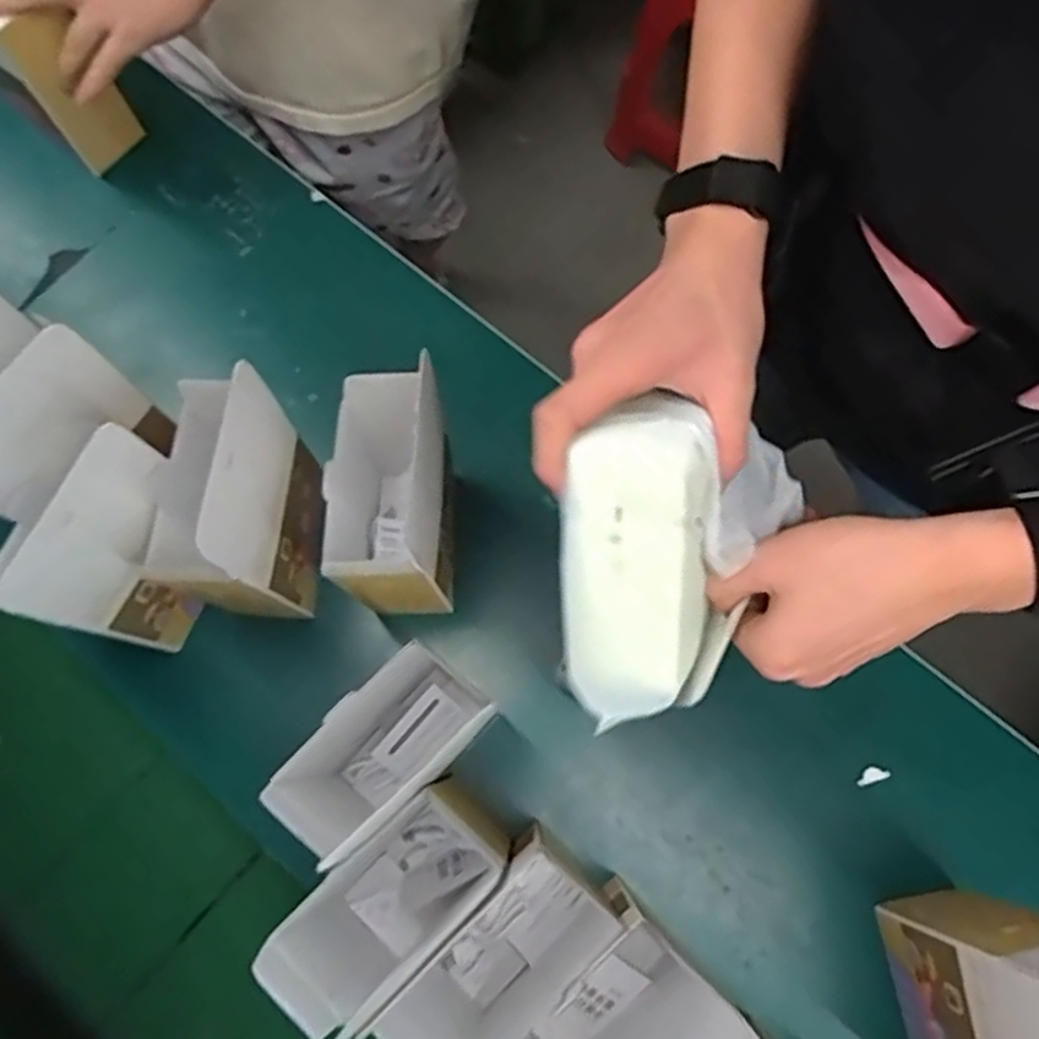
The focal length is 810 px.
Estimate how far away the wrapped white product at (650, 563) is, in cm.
40.5
